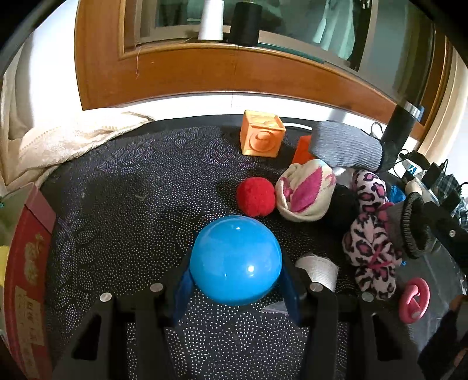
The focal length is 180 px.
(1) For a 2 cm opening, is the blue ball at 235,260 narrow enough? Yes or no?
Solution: No.
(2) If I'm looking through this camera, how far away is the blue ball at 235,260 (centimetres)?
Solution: 7.5 cm.
